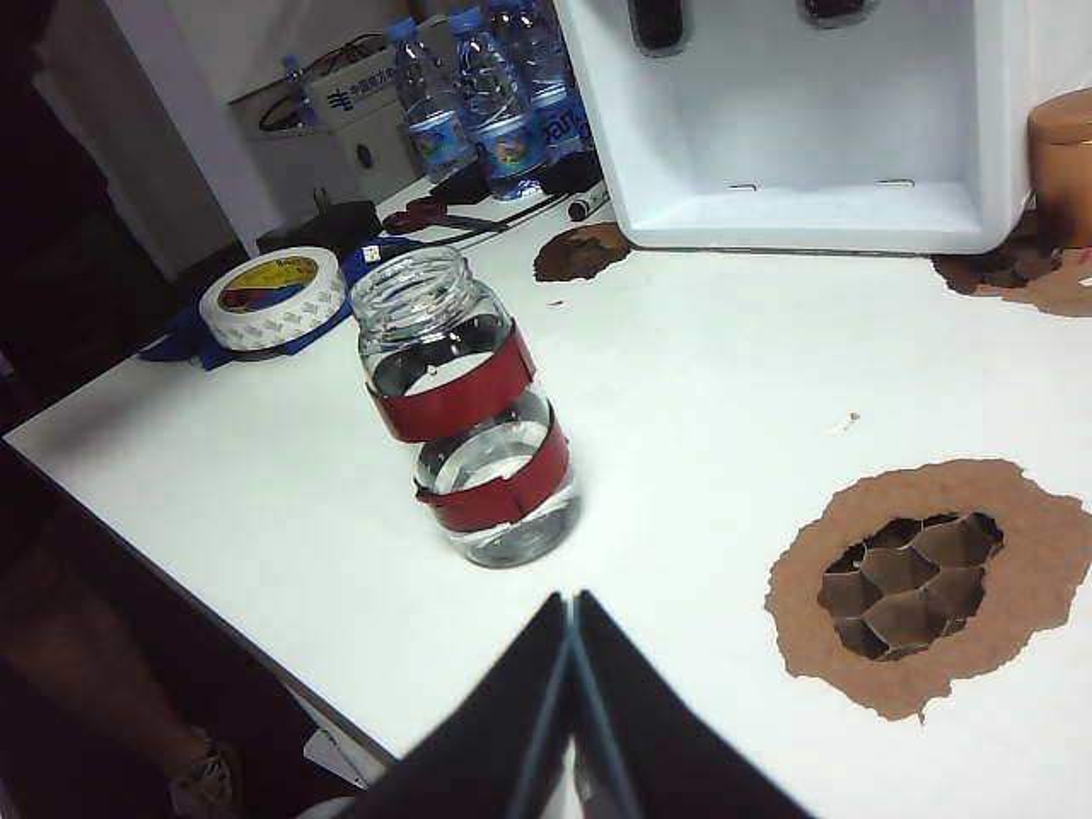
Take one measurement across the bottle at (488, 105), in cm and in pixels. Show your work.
Actual size ~ 6.0 cm
Edges: (463, 116), (523, 92)
Apparent size = sqrt((523 - 463)**2 + (116 - 92)**2) = 65 px
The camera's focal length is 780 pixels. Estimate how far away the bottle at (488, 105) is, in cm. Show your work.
Depth = focal length * actual size / apparent size = 780 * 6.0 / 65 = 72.0 cm
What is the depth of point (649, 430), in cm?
37.6
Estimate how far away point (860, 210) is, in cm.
44.9
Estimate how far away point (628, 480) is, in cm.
35.0
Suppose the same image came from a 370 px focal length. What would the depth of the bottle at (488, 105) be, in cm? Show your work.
Depth = focal length * actual size / apparent size = 370 * 6.0 / 65 = 34.2 cm
